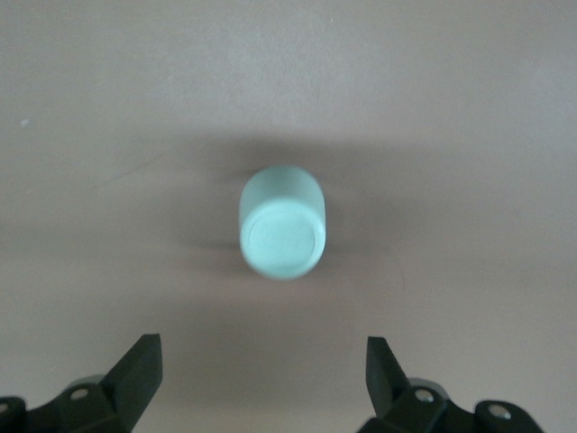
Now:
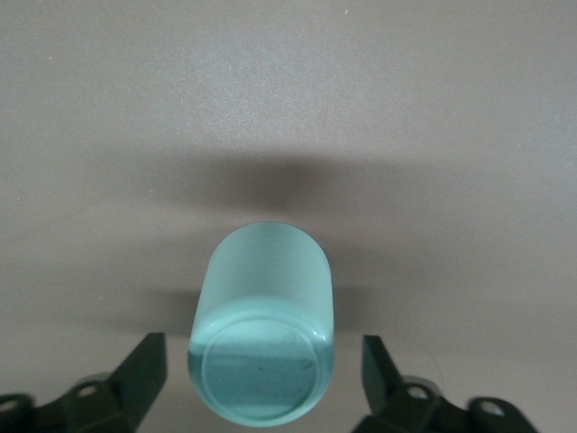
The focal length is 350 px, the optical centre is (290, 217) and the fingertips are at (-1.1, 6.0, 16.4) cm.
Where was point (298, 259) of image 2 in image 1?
[303, 183]
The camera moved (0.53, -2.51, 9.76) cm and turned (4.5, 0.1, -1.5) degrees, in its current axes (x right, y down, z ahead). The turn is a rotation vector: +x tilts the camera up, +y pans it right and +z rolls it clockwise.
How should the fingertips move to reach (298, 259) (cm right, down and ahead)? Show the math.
Same point in image 1: (303, 183)
Lens distortion: small
Corrected for the turn = (303, 183) rotated by (-4.5, -0.1, 1.5) degrees = (303, 211)
Parallax in y = 211 - 259 = -48 px
Pixels from centre = 211 - 217 = -6 px
Depth = (focal length * move down - pixels from centre * move ahead) / parallax = (350 * (-2.51) - (-6) * 9.76) / (-48) = (-878.5 - (-58.56)) / (-48) = -819.94 / (-48) = 17.1 cm
Right of the camera = (x - centre x) * depth / focal length = (298 - 290) * 17.1 / 350 = 0.4 cm
Down from the camera = (y - centre y) * depth / focal length = (259 - 217) * 17.1 / 350 = 2.1 cm
From the fingertips = (right, down, depth) - fingertips = (0.4, 2.1, 17.1) - (-1.1, 6.0, 16.4) = (1.5, -3.9, 0.7) cm
If I closed now, would that point be between the fingertips? no
